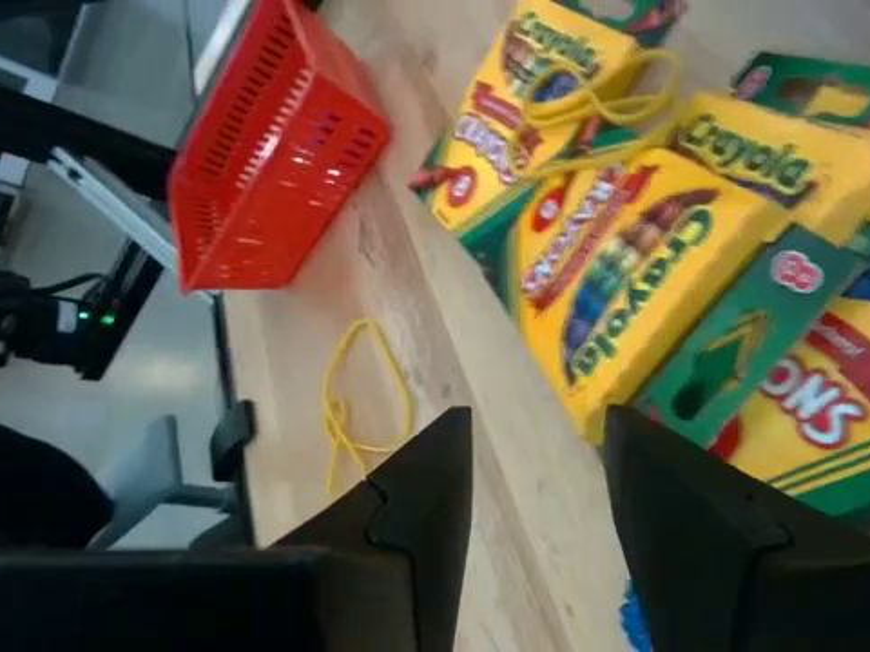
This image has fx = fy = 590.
Query: Vertically, in the tool's frame, how far is it from the tool tip's line to the yellow crayon pack at (490, 151)?
Result: A correction of 1.6 inches up.
Query: How much reach is still needed along the approach axis to get level with the yellow crayon pack at (490, 151)?
Result: 5.9 inches ahead.
